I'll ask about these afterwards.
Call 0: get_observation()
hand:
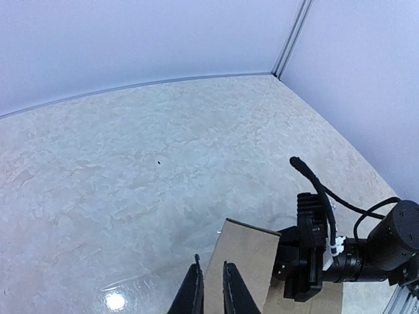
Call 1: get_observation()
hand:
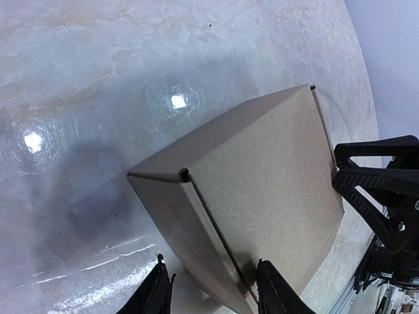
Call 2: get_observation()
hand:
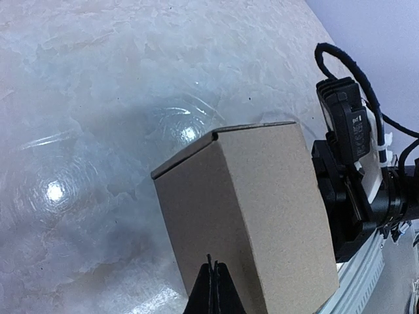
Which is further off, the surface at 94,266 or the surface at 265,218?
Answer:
The farther one is the surface at 94,266.
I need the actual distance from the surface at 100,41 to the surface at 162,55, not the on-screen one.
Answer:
I'd say 6.7 cm.
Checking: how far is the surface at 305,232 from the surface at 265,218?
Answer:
Approximately 2.9 cm.
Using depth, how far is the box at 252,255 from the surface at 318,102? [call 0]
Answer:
69.1 cm
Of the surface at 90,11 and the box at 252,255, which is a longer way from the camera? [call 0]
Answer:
The surface at 90,11, I'd say.
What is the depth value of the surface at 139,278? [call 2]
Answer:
The depth is 15.5 cm.
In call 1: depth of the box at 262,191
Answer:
Somewhere near 10.1 cm.
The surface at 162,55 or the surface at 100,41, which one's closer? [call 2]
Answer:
Pretty sure it's the surface at 100,41.
